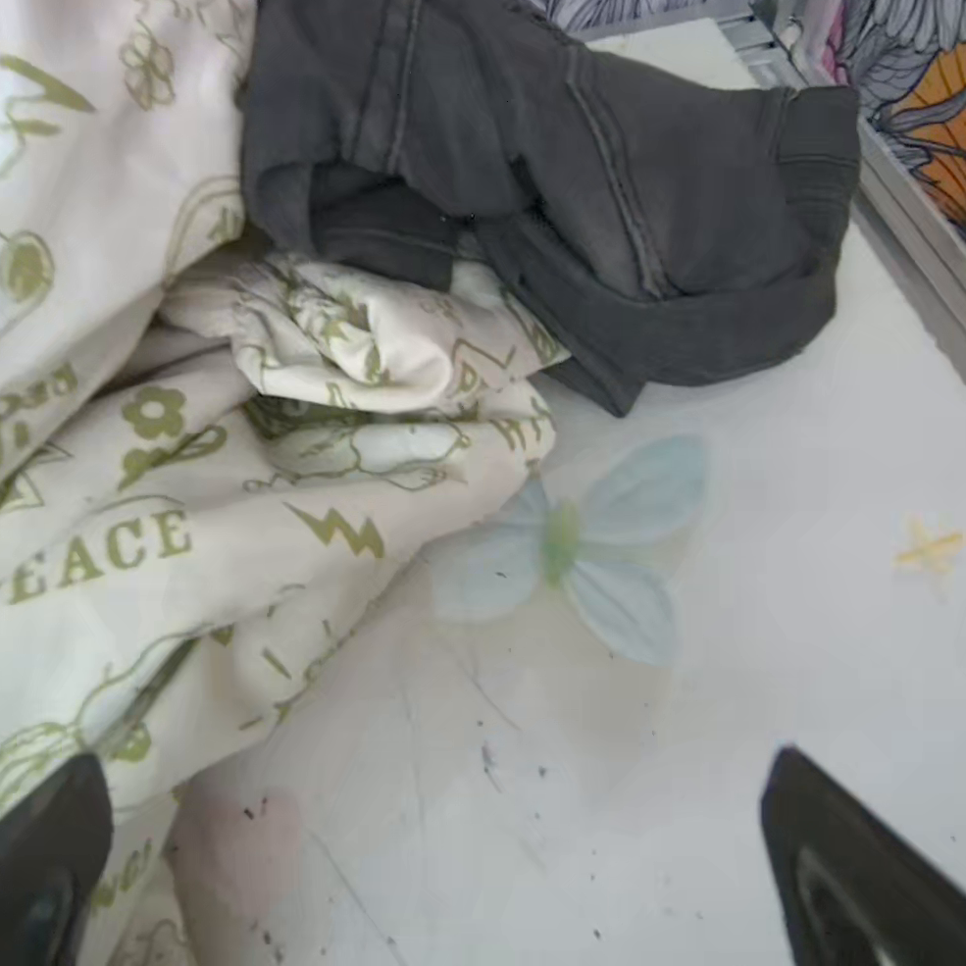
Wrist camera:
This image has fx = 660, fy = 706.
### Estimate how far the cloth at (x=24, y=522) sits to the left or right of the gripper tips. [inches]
It comes to 3.6 inches left.

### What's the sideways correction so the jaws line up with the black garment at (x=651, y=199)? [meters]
Around 0.068 meters right.

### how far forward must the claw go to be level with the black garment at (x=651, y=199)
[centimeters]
14.0 centimeters forward.

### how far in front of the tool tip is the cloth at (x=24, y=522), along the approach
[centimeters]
Approximately 6.3 centimeters.

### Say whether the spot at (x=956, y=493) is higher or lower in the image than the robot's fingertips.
The spot at (x=956, y=493) is higher in the image.

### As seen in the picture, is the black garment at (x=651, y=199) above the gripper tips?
Yes.

